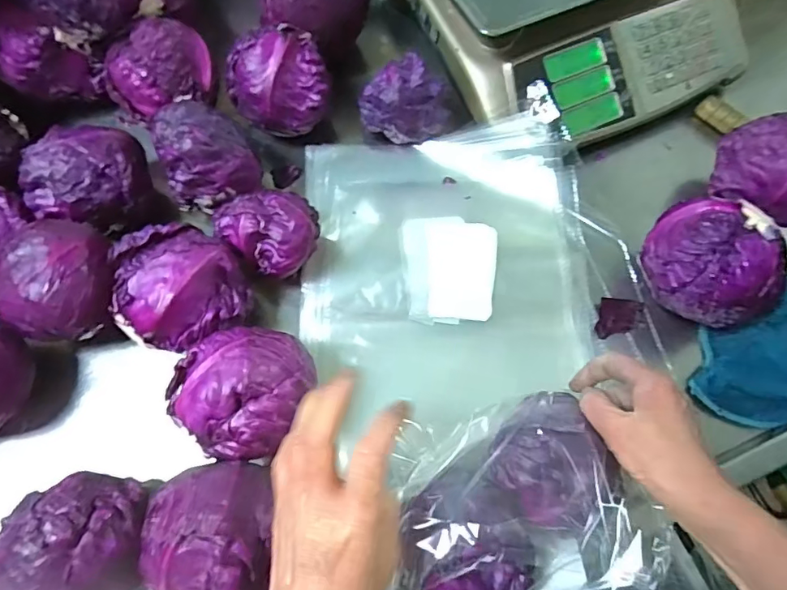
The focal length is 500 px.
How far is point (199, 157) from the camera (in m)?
0.444
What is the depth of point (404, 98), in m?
0.508
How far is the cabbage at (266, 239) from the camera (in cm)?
47.2
